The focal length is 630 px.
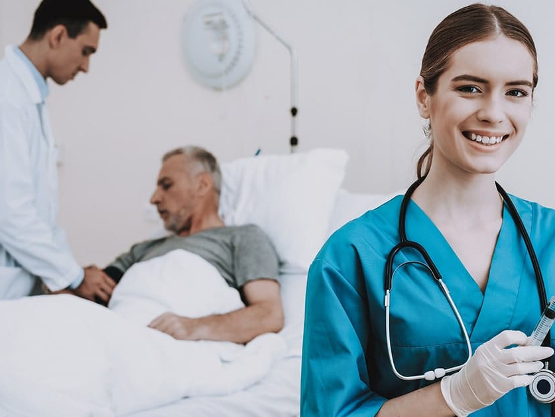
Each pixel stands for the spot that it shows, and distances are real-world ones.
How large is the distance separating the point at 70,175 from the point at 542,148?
224 cm

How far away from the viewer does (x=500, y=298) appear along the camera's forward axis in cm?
84

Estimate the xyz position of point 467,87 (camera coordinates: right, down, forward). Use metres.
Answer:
(0.25, -0.16, 0.81)

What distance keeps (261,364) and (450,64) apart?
0.88 m

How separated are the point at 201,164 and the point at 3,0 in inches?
66.7

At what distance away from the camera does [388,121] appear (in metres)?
1.97

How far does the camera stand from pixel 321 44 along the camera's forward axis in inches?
85.1

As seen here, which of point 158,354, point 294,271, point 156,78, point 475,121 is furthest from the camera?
point 156,78

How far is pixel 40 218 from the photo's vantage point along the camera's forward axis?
6.11 feet

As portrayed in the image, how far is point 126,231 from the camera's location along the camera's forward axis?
296 centimetres

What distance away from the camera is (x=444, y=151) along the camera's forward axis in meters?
0.84

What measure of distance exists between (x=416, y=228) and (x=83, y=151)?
8.03 ft

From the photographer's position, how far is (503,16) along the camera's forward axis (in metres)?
0.82

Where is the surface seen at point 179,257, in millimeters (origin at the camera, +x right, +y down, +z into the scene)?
(-272, 137, 1768)

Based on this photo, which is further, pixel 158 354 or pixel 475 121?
pixel 158 354

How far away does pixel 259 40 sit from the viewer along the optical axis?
7.76 feet

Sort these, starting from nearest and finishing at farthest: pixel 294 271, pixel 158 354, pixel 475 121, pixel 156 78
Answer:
pixel 475 121
pixel 158 354
pixel 294 271
pixel 156 78

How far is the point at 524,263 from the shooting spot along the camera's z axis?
0.87 m

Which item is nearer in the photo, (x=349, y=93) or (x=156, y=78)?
(x=349, y=93)

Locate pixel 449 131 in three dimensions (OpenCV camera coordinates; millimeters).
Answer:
(226, -101, 821)

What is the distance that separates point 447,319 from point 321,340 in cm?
17

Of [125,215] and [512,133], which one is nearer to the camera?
[512,133]

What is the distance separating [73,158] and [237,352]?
1850 mm
